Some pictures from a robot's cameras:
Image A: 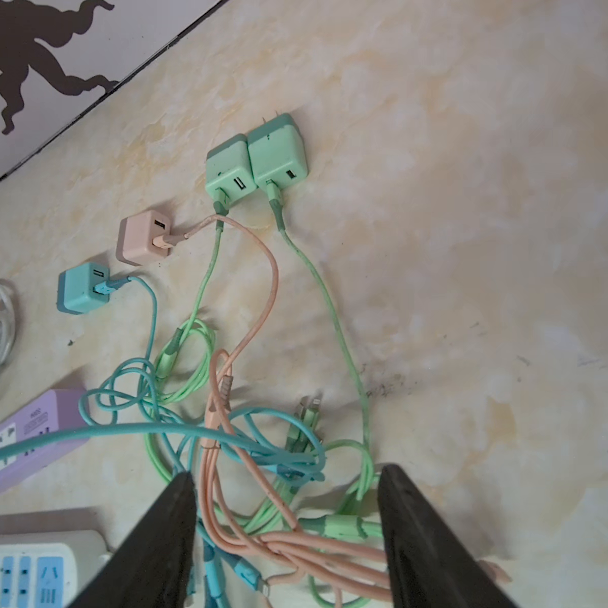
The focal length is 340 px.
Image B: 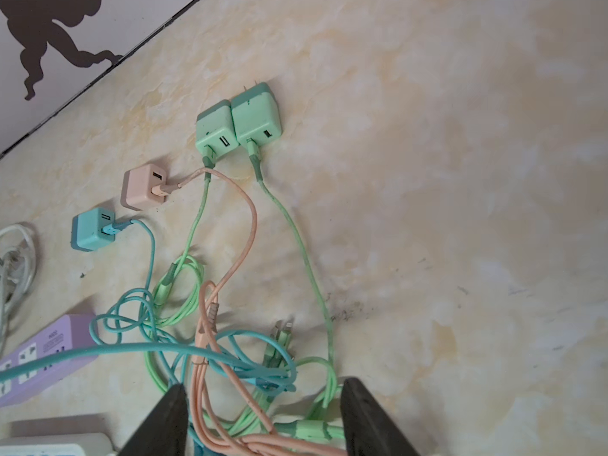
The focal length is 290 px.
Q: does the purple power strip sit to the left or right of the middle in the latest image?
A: left
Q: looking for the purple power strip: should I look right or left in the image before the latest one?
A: left
